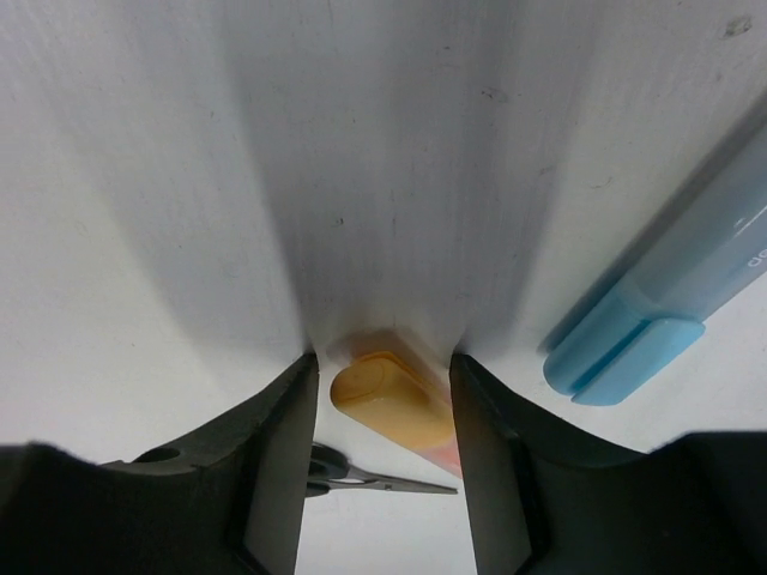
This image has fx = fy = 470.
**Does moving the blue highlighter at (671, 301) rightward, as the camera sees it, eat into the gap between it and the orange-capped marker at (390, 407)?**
no

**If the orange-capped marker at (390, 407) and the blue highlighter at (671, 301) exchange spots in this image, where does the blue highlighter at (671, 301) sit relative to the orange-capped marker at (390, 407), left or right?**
left

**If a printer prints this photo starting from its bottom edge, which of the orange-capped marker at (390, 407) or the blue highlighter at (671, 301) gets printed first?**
the orange-capped marker

